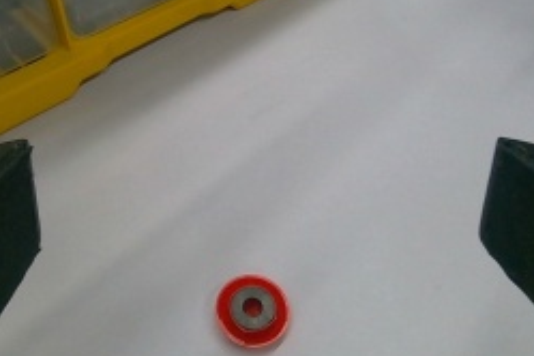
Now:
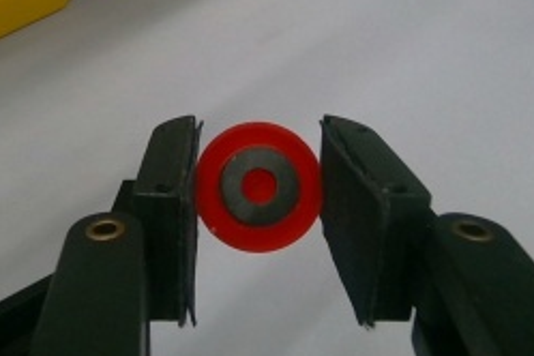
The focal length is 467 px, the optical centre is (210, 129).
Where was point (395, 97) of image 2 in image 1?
[383, 161]
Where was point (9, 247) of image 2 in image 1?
[19, 325]
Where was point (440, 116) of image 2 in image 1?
[427, 177]
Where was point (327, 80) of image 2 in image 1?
[317, 149]
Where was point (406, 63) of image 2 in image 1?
[390, 129]
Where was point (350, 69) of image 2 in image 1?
[338, 138]
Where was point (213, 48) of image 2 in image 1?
[209, 125]
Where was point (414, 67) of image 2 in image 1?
[398, 133]
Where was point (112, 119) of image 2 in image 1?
[117, 196]
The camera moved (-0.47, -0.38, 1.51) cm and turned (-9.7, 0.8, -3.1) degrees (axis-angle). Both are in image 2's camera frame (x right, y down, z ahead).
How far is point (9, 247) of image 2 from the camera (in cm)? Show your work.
Match in image 1: (19, 325)
Lens distortion: small
Without the rotation = (19, 325) rotated by (9.7, -0.8, 3.1) degrees = (14, 228)
Disparity in y = 228 - 247 = -19 px
Pixels from centre = 228 - 129 = 99 px
Depth = (focal length × move down - pixels from centre × move ahead) / disparity = (467 × (-0.38) - 99 × 1.51) / (-19) = (-177.46 - 149.49) / (-19) = -326.95 / (-19) = 17.2 cm
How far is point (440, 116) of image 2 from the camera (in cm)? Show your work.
Match in image 1: (427, 177)
Lens distortion: small
Without the rotation = (427, 177) rotated by (9.7, -0.8, 3.1) degrees = (417, 109)
Disparity in x = 417 - 440 = -23 px
Pixels from centre = 417 - 210 = 207 px
Depth = (focal length × move right - pixels from centre × move ahead) / disparity = (467 × (-0.47) - 207 × 1.51) / (-23) = (-219.49 - 312.57) / (-23) = -532.06 / (-23) = 23.1 cm
